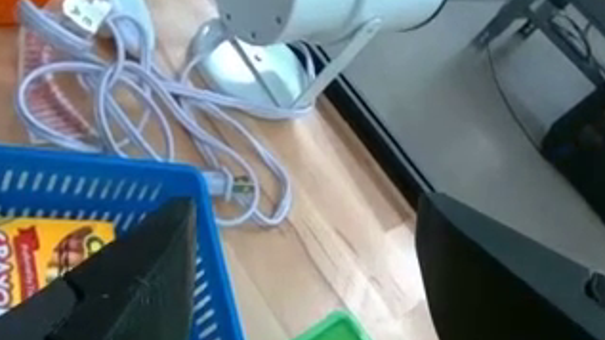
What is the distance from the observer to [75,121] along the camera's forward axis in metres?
0.36

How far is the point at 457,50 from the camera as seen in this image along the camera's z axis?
287.6cm

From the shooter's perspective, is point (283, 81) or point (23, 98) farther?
point (283, 81)

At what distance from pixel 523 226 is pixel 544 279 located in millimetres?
2333

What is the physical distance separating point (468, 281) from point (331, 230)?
361 mm

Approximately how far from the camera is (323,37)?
1.378 ft

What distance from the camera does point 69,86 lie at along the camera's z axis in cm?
36.9

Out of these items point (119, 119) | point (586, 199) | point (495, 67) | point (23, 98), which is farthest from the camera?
point (495, 67)

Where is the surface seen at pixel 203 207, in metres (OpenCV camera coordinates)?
(-0.051, 0.019, 0.318)

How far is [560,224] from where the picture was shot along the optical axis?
242.0cm

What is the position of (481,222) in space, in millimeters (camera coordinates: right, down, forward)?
(27, 8, 96)

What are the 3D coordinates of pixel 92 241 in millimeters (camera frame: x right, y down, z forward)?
(-102, 35, 301)

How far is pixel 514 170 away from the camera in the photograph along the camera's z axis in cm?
247.6

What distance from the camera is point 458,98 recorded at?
2605 millimetres

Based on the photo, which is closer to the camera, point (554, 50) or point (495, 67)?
point (495, 67)

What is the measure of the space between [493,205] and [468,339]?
2.25 meters

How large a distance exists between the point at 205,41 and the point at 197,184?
0.19 m

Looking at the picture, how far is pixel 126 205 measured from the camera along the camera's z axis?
0.32m

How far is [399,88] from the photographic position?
239.6cm

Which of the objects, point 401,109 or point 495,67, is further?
point 495,67

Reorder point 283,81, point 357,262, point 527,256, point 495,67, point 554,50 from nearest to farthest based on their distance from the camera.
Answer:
point 527,256 → point 357,262 → point 283,81 → point 495,67 → point 554,50

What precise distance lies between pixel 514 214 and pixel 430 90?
581 mm

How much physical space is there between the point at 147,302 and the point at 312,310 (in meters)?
0.33
